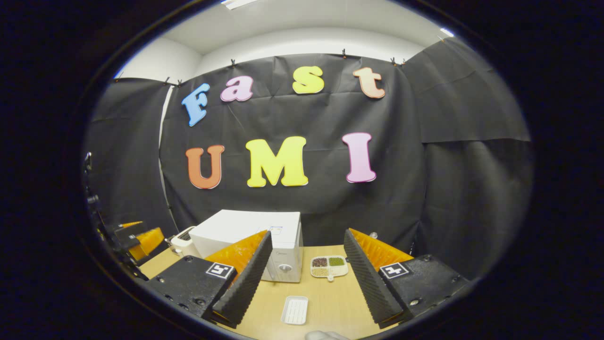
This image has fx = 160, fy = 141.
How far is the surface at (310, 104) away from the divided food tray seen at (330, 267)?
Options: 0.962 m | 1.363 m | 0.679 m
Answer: 0.962 m
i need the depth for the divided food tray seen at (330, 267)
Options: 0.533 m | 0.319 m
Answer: 0.533 m
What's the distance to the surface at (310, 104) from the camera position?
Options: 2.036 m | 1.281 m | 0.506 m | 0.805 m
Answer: 0.805 m
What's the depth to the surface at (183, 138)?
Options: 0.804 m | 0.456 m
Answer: 0.804 m
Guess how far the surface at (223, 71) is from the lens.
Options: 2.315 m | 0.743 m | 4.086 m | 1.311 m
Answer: 0.743 m
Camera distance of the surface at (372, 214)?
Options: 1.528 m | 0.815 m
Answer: 0.815 m
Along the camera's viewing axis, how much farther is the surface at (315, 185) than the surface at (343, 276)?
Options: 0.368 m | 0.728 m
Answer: 0.368 m
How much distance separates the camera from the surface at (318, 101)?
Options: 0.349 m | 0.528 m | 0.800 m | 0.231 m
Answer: 0.800 m
